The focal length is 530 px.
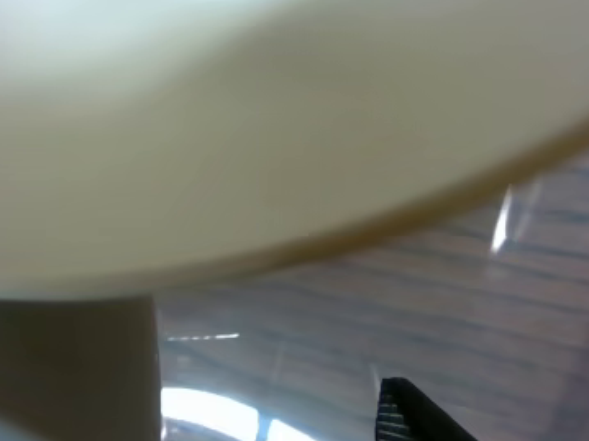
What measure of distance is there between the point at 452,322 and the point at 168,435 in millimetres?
87

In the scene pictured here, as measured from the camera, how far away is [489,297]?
0.14 m

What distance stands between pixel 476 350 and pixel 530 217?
3.6 cm

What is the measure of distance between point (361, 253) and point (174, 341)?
0.06 m

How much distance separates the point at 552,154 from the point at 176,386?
0.379ft

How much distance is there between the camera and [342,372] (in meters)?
0.14

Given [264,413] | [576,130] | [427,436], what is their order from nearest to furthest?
1. [427,436]
2. [576,130]
3. [264,413]

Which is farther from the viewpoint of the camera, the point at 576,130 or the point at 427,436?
the point at 576,130

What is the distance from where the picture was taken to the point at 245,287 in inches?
5.65

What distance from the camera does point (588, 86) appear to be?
12.2 cm

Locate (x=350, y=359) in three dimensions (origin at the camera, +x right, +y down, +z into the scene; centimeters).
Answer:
(1.4, 3.7, 14.4)

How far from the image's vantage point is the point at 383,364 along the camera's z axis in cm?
14.3

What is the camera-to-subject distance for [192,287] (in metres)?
0.14

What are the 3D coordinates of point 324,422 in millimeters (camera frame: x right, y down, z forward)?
(8, 56, 148)

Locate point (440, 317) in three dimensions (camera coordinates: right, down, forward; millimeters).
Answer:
(37, 25, 139)

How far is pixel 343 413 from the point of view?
0.15 metres

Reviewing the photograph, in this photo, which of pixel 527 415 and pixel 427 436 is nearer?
pixel 427 436

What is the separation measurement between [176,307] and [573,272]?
101 millimetres

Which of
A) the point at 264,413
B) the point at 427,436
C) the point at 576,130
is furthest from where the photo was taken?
the point at 264,413

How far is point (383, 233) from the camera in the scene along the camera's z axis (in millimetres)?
137

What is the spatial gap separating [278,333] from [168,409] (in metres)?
0.04

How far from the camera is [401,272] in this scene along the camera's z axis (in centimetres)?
13.8

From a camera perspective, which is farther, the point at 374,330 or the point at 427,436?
the point at 374,330
